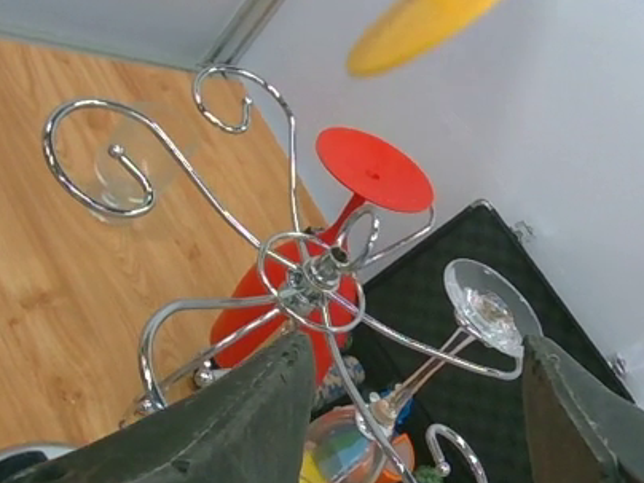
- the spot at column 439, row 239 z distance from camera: 77 cm
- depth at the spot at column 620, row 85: 71 cm
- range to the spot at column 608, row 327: 72 cm
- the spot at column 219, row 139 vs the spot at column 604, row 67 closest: The spot at column 604, row 67
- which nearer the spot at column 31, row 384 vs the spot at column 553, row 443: The spot at column 553, row 443
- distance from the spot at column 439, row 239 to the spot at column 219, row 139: 33 cm
